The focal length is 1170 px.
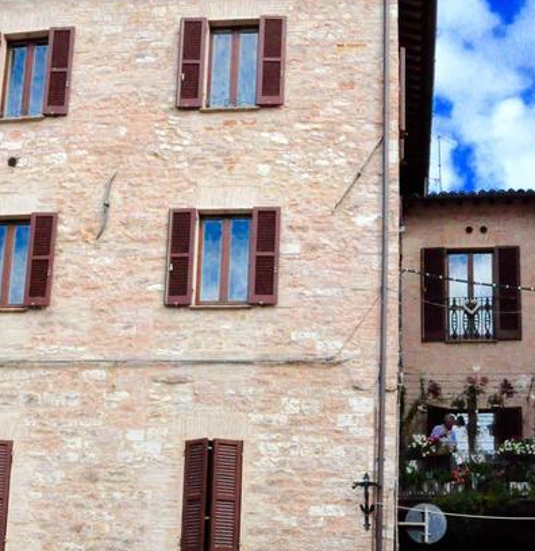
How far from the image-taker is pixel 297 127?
53.3 feet

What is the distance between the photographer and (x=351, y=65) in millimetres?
16537

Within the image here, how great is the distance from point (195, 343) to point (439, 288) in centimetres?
735

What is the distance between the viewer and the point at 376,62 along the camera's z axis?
16.5 meters

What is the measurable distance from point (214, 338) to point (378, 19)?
514 centimetres

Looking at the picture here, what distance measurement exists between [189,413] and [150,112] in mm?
4422

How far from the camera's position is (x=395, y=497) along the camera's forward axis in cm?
1446

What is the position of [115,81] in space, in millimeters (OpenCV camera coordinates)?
(-2164, -2747, 16873)

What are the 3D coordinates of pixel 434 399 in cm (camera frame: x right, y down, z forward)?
(287, 212, 2006)

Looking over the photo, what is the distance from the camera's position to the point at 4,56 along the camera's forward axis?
1742 centimetres

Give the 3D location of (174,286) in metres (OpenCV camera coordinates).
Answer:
(-1.23, 0.15, 15.56)

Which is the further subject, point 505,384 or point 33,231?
point 505,384

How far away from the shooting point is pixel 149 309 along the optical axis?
51.0 feet

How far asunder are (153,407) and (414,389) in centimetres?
671

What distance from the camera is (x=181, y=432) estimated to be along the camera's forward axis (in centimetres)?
1490

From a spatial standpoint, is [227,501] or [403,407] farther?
[403,407]

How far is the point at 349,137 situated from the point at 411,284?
586 centimetres

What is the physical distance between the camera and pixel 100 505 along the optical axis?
1474cm

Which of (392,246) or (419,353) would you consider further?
(419,353)

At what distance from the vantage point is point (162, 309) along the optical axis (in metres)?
15.5

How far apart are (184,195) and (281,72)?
7.25 ft
